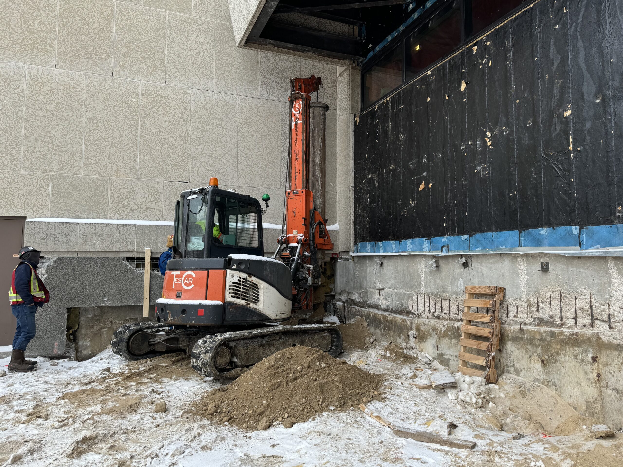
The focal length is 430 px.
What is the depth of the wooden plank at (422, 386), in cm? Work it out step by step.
Endpoints: (409, 384), (432, 385)
Physical size ≈ 27.6 cm
Apparent size = √((432 − 409)² + (385 − 384)²) = 23 px
Distance from the camera = focal length × physical size / apparent size = 430 × 27.6 / 23 = 516.0 cm
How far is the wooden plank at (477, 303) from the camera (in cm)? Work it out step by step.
Endpoints: (463, 302), (494, 303)
Physical size ≈ 36.9 cm
Apparent size = √((494 − 463)² + (303 − 302)²) = 31 px
Distance from the camera = focal length × physical size / apparent size = 430 × 36.9 / 31 = 511.8 cm
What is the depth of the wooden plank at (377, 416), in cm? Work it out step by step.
Endpoints: (359, 405), (394, 428)
Physical size ≈ 40.3 cm
Apparent size = √((394 − 359)² + (428 − 405)²) = 42 px
Distance from the camera = focal length × physical size / apparent size = 430 × 40.3 / 42 = 412.6 cm
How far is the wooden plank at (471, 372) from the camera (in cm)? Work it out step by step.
Endpoints: (457, 368), (484, 375)
Physical size ≈ 32.8 cm
Apparent size = √((484 − 457)² + (375 − 368)²) = 28 px
Distance from the camera = focal length × physical size / apparent size = 430 × 32.8 / 28 = 503.7 cm
